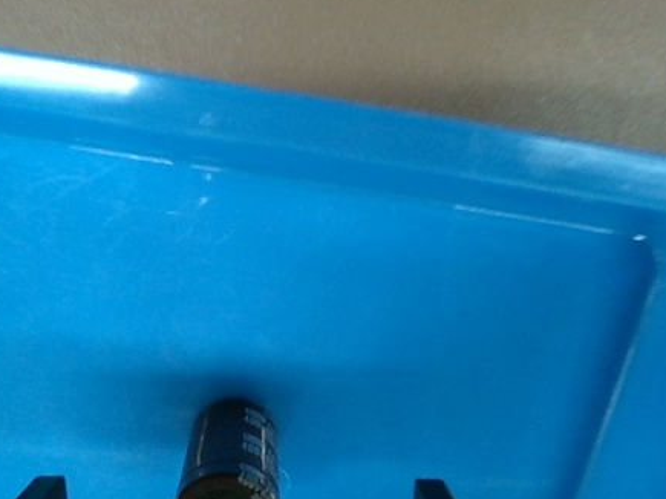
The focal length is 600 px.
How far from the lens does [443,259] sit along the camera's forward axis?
19.4cm

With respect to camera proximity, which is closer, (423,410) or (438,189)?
(438,189)

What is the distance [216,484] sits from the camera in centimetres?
15.5

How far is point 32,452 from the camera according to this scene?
194mm

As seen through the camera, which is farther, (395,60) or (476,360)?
(476,360)

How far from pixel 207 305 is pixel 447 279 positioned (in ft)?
0.256

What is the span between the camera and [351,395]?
0.663ft

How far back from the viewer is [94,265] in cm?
18.2

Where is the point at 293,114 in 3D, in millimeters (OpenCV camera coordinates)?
(-10, -33, 149)

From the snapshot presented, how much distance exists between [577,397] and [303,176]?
12.3 cm

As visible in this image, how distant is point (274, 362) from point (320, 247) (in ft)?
0.138

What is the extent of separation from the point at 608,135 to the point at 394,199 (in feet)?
0.225

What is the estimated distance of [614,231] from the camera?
19.6 cm

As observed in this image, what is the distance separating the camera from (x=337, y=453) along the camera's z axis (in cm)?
20.7

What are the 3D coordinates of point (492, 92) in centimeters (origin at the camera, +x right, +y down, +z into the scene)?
(4.7, -4.7, 18.5)

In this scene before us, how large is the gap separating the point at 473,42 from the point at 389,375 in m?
0.107

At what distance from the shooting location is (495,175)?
0.517 feet

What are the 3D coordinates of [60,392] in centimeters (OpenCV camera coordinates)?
(-9.2, 4.8, 19.1)

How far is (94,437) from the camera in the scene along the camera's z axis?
19.6 centimetres

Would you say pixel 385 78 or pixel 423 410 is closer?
pixel 385 78
